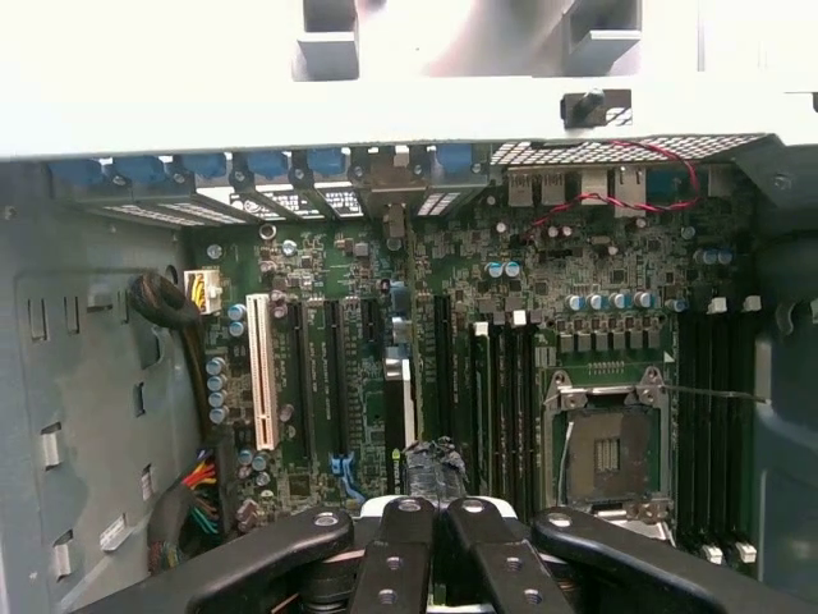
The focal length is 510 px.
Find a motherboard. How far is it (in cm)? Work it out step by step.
Position in the image: (509, 331)
Edges: (207, 354), (695, 350)
Size in the image = sqrt((695 - 207)^2 + (354 - 350)^2) = 488 px
Actual size: about 28.4 cm
Depth = focal length * actual size / size in the image = 510 * 28.4 / 488 = 29.7 cm
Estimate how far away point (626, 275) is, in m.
0.291
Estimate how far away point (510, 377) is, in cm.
29.0
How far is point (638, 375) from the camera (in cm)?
29.6
